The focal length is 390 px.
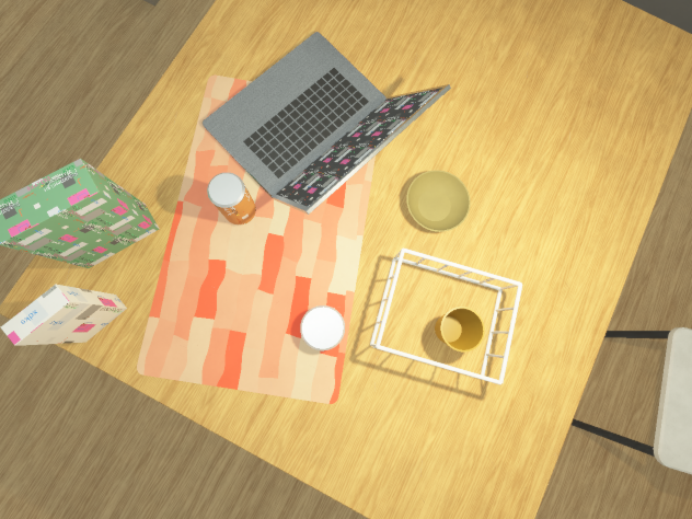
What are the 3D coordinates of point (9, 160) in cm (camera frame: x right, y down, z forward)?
(-148.9, -43.8, 171.2)

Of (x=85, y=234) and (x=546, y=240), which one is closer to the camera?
(x=85, y=234)

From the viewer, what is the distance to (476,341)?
0.708 meters

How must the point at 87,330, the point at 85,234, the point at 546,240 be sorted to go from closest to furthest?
the point at 85,234, the point at 87,330, the point at 546,240

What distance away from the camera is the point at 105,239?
0.701 m

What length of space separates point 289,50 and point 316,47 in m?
0.063

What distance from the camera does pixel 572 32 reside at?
0.924m

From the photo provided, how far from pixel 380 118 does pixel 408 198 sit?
166 millimetres

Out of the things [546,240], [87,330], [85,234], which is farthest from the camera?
[546,240]

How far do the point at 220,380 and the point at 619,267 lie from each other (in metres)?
0.850

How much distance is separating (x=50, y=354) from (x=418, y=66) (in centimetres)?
174.1

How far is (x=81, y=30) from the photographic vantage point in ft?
6.051

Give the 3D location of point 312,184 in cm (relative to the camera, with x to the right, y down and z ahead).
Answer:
(-6.0, -13.5, 69.7)

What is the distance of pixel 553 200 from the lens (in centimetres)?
84.3

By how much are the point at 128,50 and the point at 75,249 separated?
1.617 m

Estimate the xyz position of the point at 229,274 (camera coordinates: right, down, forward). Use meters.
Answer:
(-0.234, 0.030, 0.776)

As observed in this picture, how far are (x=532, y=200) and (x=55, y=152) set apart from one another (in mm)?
1951

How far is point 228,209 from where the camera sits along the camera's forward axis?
2.263 ft

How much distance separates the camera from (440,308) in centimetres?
78.7

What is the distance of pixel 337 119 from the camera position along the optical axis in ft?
2.740

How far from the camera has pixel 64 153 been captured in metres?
1.731

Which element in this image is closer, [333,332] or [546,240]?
[333,332]
